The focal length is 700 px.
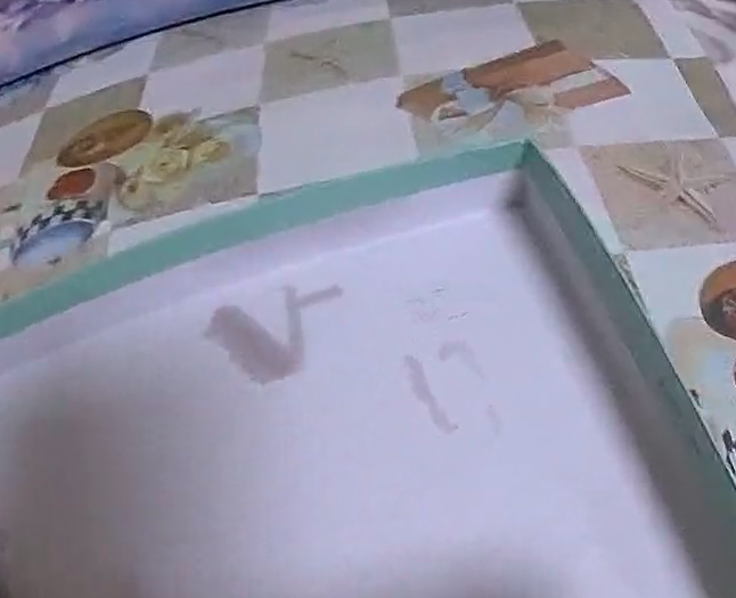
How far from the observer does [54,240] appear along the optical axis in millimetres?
295

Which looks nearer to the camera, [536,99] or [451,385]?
[451,385]

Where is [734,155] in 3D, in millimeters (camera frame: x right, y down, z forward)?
(153, -69, 272)

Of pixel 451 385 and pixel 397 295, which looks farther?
pixel 397 295

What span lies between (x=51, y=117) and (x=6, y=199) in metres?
0.064

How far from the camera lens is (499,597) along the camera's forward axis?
6.80 inches

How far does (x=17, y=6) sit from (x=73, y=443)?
0.308 m

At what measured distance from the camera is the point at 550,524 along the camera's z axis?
0.183 m

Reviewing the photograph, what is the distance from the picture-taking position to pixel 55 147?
34.2 cm

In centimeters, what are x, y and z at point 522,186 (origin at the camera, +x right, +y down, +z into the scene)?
(5.5, -4.2, 25.1)

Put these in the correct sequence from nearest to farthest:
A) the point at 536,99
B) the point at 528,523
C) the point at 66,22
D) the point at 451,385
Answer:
the point at 528,523
the point at 451,385
the point at 536,99
the point at 66,22

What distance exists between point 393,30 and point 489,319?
0.645 ft

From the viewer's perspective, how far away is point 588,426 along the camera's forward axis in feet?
0.657

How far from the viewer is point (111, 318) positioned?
250 mm

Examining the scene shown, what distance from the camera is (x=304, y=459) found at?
207 millimetres

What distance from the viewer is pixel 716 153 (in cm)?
27.3

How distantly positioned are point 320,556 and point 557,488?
71 mm

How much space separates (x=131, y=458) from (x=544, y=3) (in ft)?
1.002

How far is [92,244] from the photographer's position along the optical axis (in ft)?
0.946

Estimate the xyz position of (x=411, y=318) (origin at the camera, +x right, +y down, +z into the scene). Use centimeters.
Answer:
(1.5, 0.7, 23.4)

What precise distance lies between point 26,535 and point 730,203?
288 millimetres

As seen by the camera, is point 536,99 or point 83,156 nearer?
point 536,99

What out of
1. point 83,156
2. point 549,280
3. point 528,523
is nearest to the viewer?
point 528,523
